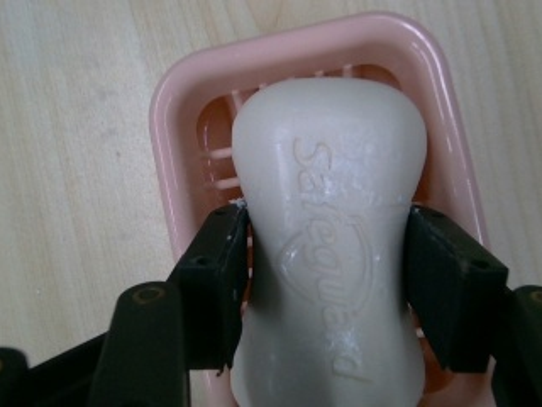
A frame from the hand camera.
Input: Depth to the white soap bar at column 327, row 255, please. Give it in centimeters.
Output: Approx. 7.2cm.
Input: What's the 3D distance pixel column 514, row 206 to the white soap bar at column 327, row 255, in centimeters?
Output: Approx. 9.1cm.
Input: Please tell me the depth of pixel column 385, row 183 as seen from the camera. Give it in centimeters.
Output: Approx. 7.3cm.
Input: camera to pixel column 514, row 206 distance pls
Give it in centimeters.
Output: Approx. 12.4cm.
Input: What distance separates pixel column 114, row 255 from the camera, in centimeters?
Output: Approx. 13.7cm.
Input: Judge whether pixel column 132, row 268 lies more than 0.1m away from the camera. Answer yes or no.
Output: Yes.
